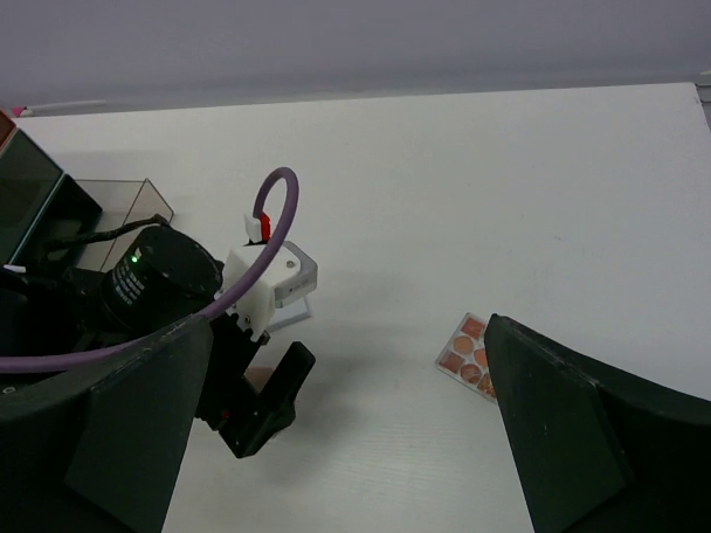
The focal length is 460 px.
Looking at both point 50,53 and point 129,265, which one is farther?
point 50,53

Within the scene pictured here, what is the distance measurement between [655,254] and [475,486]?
0.972ft

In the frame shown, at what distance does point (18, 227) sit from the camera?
517 millimetres

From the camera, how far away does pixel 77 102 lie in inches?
32.05

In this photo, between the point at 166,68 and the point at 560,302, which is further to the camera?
the point at 166,68

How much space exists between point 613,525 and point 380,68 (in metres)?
0.696

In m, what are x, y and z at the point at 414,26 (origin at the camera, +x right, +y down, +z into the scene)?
(0.080, -0.325, 0.617)

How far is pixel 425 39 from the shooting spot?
634 millimetres

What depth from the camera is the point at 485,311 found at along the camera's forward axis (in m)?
0.473

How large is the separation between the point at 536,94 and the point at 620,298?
0.308 m

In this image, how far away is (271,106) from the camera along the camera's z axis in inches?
27.42

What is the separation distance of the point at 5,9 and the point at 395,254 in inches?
27.04

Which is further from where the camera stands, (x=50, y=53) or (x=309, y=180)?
(x=50, y=53)

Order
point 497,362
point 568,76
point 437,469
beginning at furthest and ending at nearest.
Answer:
point 568,76 → point 437,469 → point 497,362

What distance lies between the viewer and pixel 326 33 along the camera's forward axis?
64.2 cm

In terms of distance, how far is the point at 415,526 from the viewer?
38.8 cm

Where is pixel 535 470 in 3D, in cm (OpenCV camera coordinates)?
(4.3, 4.9, 11.1)

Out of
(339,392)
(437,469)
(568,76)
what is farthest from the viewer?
(568,76)

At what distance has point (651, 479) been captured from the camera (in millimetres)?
68

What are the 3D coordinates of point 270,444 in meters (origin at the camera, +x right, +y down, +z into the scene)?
(-0.082, 0.172, 0.443)

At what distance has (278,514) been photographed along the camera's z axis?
0.410m

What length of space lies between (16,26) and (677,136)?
3.068 feet

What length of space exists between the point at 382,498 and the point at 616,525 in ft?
1.188
